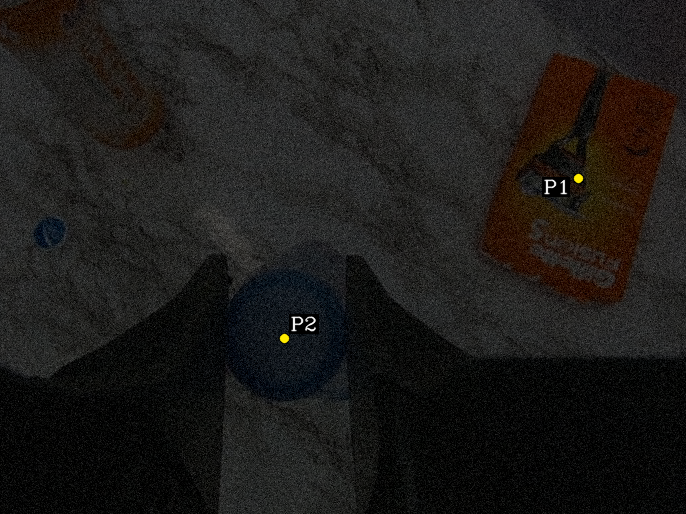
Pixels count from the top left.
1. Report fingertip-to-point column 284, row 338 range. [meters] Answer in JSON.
{"result_m": 0.029}
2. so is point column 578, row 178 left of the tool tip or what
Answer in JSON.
{"result": false}
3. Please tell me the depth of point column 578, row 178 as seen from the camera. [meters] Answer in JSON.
{"result_m": 0.385}
